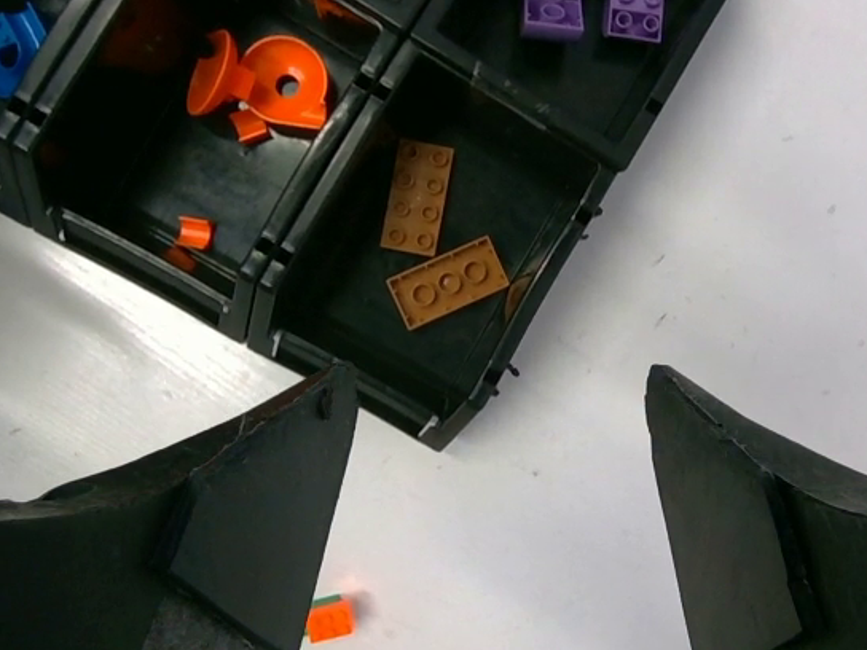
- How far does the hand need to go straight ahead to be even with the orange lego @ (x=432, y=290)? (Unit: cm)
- Around 15.2 cm forward.
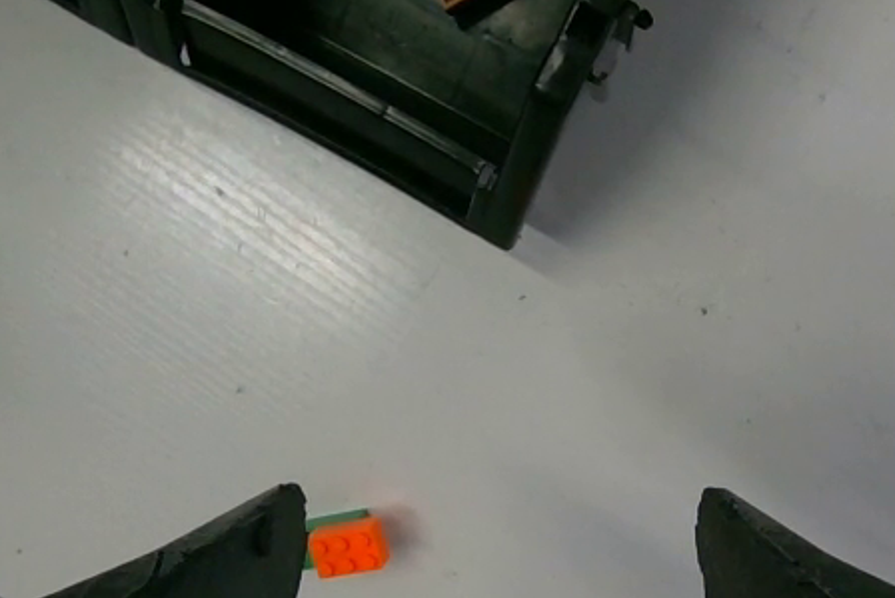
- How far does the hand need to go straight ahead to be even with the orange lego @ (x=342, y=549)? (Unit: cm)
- Around 5.2 cm forward.
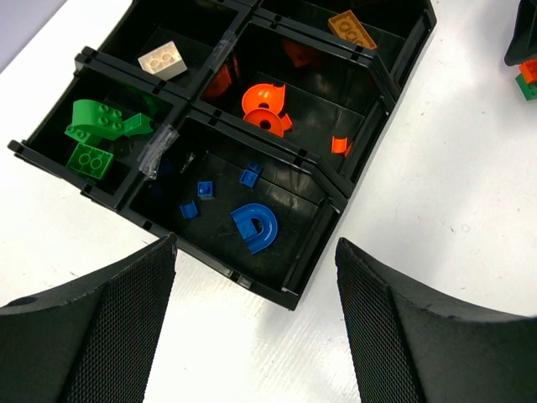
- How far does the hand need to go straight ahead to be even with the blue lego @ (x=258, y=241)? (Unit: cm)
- Around 10.6 cm forward.
